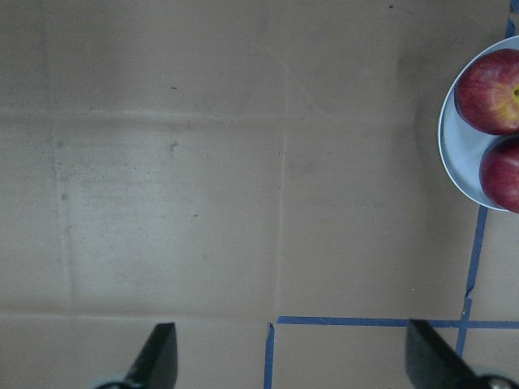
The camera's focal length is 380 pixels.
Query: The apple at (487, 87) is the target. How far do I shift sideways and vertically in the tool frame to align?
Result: Move the gripper 190 millimeters to the right and 134 millimeters up.
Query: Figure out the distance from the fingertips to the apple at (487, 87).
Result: About 302 millimeters straight-line.
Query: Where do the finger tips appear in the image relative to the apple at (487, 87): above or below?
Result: The finger tips appear below the apple at (487, 87) in the image.
